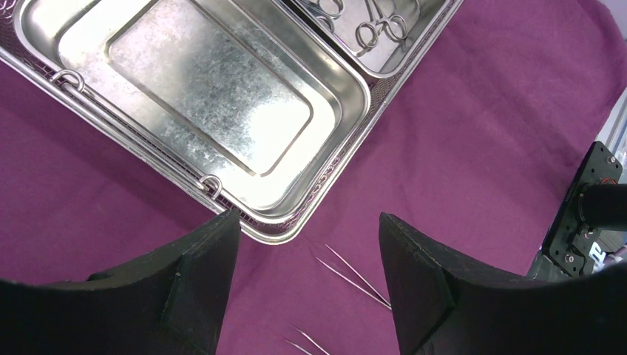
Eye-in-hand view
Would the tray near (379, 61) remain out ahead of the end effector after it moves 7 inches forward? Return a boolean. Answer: True
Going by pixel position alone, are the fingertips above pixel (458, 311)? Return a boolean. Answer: True
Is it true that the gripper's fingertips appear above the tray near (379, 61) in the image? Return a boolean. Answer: False
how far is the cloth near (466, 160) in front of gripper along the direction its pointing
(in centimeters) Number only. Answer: 19
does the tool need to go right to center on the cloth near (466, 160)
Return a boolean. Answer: True
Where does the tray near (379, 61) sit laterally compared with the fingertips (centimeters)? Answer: right 8
